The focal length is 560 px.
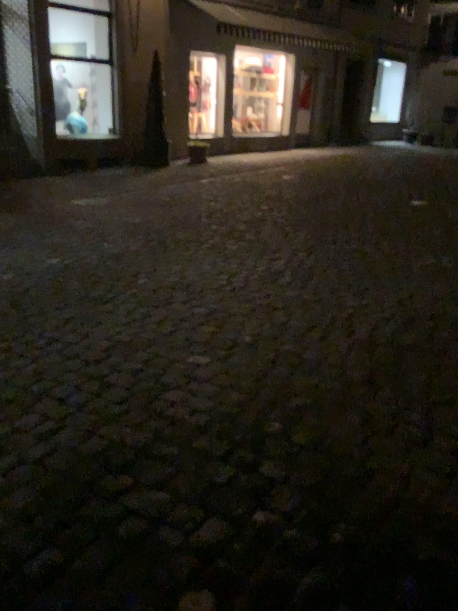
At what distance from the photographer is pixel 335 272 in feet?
15.3

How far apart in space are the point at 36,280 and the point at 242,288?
1.74 meters

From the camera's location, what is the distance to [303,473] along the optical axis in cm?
213

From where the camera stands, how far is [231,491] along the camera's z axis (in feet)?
6.77

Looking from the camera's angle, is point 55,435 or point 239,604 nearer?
point 239,604

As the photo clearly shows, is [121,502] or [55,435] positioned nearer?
[121,502]

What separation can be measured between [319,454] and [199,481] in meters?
0.50

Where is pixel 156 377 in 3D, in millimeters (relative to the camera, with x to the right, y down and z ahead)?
(-384, 380, 2980)

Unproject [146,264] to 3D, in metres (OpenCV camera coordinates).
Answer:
(-0.74, -0.36, 4.98)

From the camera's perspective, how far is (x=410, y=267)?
4736 mm

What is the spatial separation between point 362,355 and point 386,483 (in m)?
1.15

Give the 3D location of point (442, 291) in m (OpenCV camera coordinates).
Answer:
(1.57, -0.10, 4.11)

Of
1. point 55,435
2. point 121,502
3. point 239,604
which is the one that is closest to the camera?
point 239,604

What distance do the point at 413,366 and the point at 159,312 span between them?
174 cm

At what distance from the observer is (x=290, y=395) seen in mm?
2753

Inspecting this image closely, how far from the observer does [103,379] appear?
2969 mm

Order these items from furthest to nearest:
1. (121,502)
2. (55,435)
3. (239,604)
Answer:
1. (55,435)
2. (121,502)
3. (239,604)

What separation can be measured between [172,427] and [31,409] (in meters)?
0.73

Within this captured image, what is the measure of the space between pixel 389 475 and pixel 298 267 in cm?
290

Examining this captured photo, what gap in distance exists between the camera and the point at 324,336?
11.2 feet

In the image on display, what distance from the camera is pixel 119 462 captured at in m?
2.26

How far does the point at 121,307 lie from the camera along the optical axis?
13.1 ft
